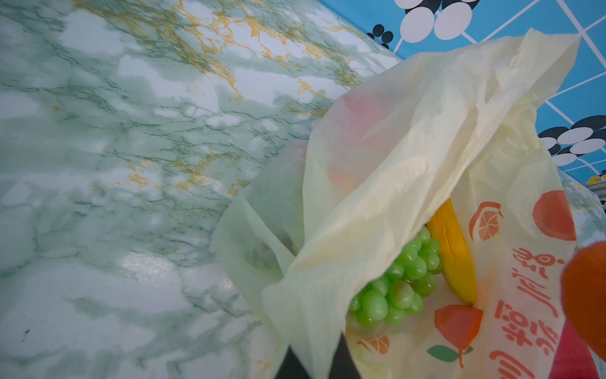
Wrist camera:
true distance pixel (98, 137) to pixel (92, 357): 0.137 meters
straight-line distance pixel (139, 170) to pixel (98, 333): 0.101 meters
distance to pixel (441, 263) minus distance to pixel (139, 170): 0.059 meters
pixel (199, 104) distance from viewpoint: 0.202 meters
depth of pixel (92, 357): 0.125 meters
range delta pixel (98, 137) minus pixel (98, 333): 0.033 meters
